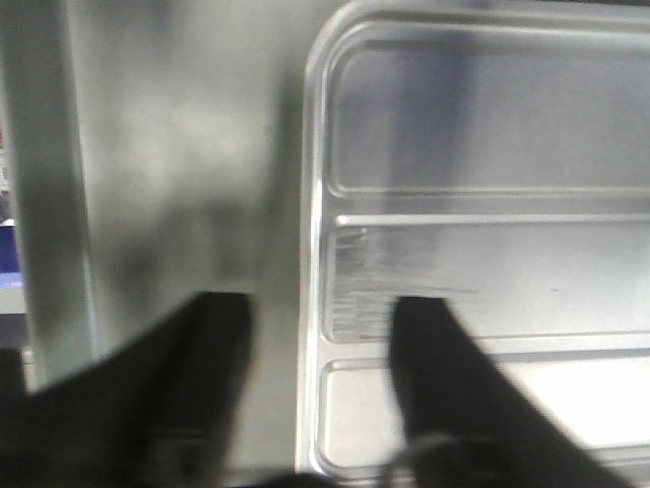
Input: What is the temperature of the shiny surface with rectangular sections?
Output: The photo cannot show that.
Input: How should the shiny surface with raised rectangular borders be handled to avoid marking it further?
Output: Gently, without scraping it.
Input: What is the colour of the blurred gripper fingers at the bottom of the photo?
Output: The gripper fingers are black.
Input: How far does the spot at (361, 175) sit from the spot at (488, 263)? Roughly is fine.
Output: 2 inches
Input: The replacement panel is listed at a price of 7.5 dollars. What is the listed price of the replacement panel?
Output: The replacement panel is listed at 7.5 dollars.
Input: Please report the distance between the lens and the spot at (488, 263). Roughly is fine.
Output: 6 inches
